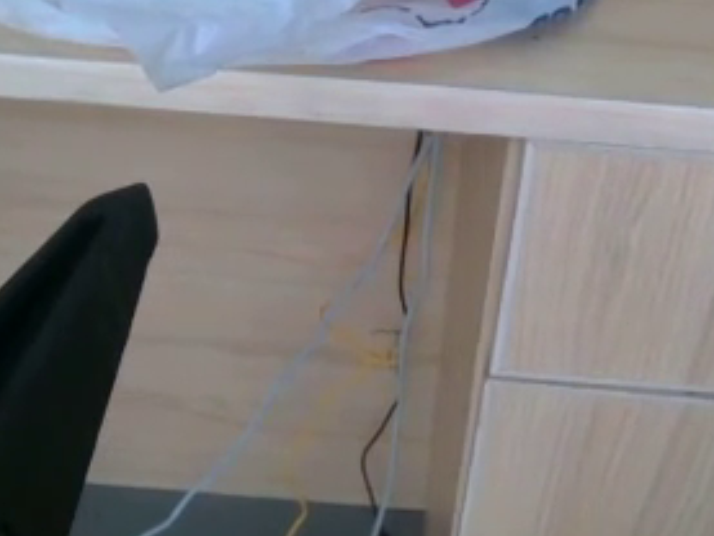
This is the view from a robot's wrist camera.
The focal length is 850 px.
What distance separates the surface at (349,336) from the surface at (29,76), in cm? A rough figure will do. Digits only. 76
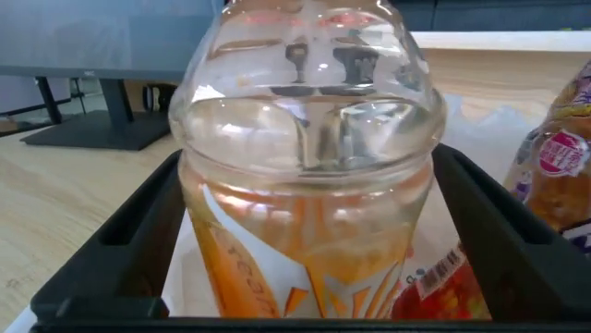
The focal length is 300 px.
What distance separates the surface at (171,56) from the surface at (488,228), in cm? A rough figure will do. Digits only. 56
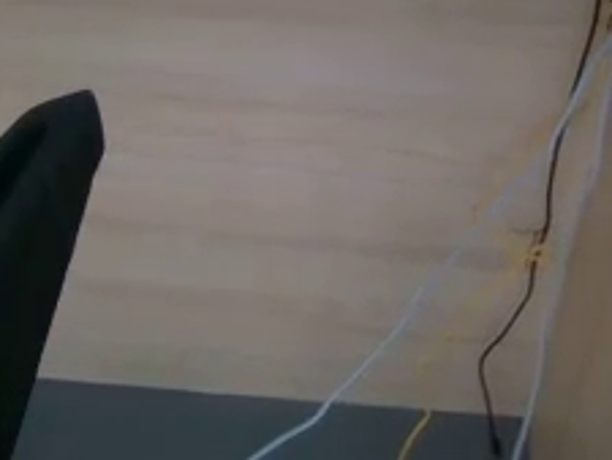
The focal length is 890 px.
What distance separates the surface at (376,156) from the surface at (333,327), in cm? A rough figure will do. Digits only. 33
